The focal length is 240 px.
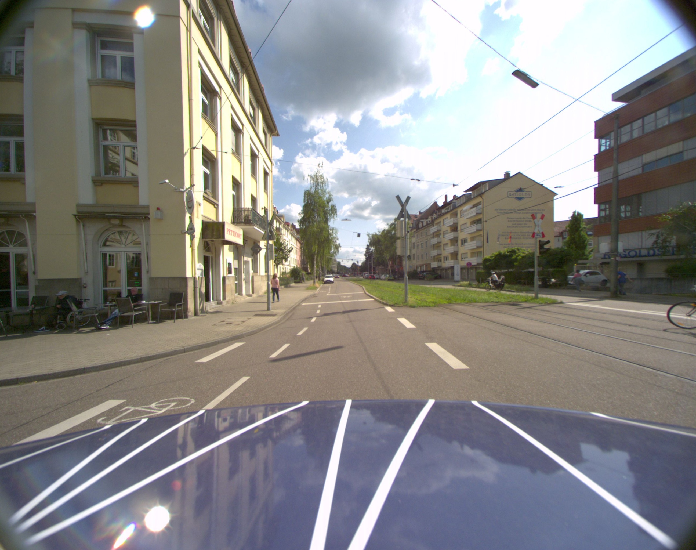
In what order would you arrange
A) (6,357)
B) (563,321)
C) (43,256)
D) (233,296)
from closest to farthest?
(6,357)
(563,321)
(43,256)
(233,296)

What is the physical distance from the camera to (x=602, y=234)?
30931mm

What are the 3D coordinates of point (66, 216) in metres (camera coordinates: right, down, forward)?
(-9.96, -2.16, 8.62)

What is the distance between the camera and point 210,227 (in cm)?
1029

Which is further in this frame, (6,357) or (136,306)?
(136,306)

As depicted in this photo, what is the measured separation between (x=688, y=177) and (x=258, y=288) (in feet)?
137

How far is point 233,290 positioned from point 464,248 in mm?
44497

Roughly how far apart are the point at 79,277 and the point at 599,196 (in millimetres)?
48413

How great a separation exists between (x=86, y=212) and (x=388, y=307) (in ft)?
40.0

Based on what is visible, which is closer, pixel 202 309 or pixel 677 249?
pixel 202 309

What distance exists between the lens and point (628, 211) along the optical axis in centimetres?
2852

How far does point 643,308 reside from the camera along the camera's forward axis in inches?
420

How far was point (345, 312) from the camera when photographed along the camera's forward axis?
11.2 m

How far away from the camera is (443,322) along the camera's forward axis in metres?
8.10

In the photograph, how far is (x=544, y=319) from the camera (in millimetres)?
8063

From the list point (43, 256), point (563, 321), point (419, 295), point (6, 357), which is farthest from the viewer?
point (419, 295)

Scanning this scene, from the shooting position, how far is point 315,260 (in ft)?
102

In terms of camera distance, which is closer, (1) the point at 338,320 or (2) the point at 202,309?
(1) the point at 338,320

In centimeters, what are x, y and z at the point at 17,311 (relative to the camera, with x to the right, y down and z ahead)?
(-1201, 122, 883)

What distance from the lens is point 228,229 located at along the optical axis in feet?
35.3

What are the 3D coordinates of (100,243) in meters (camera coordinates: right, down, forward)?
(-9.25, -1.27, 9.08)

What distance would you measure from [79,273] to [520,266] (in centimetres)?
3138

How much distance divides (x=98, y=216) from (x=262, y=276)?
35.2 ft
